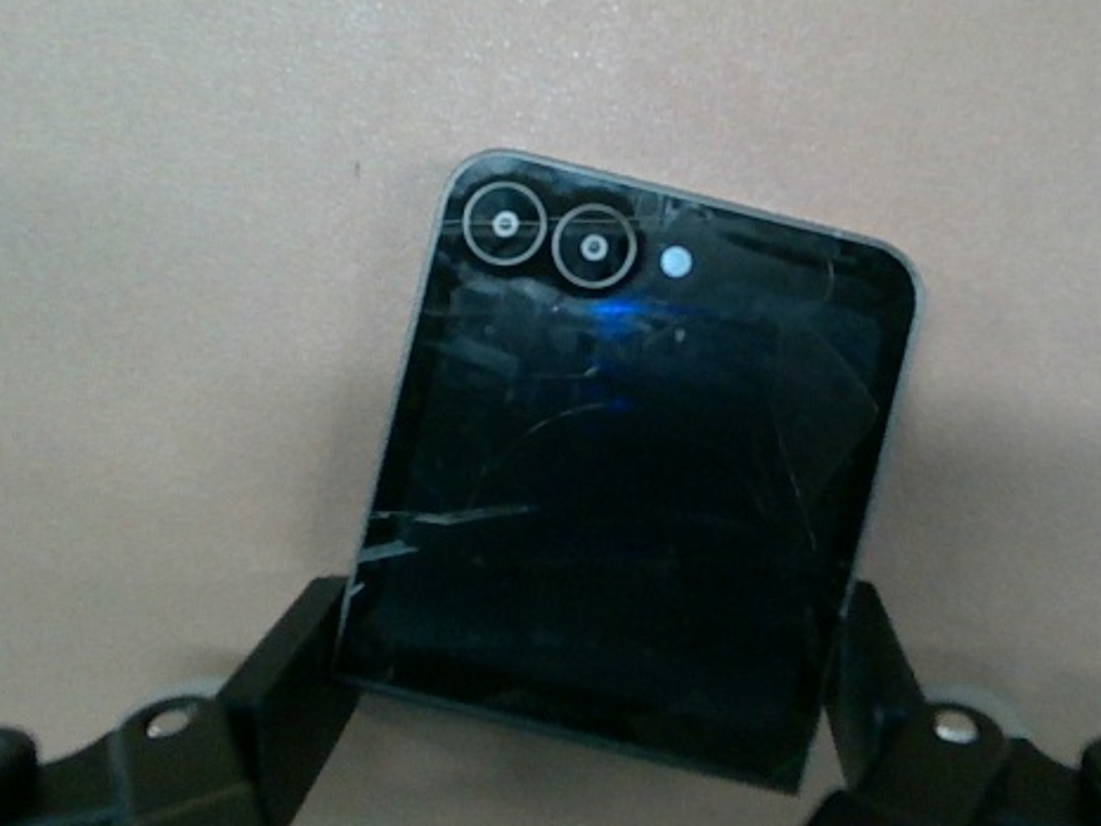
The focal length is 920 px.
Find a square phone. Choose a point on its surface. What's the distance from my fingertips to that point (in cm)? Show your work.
Where the fingertips would meet: pixel (598, 614), depth ≈ 16.4 cm
Square phone: pixel (609, 547), depth ≈ 13.9 cm
Forward = object depth − fingertip depth = 13.9 − 16.4 = -2.5 cm
Right of the fingertips ≈ 0.3 cm
Down from the fingertips ≈ -1.9 cm
Straight-line distance = √(forward² + right² + down²) = √((-2.5)² + 0.3² + (-1.9)²) = 3.2 cm
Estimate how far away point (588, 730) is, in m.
0.138
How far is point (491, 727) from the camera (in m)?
0.148
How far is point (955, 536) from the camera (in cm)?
14.9
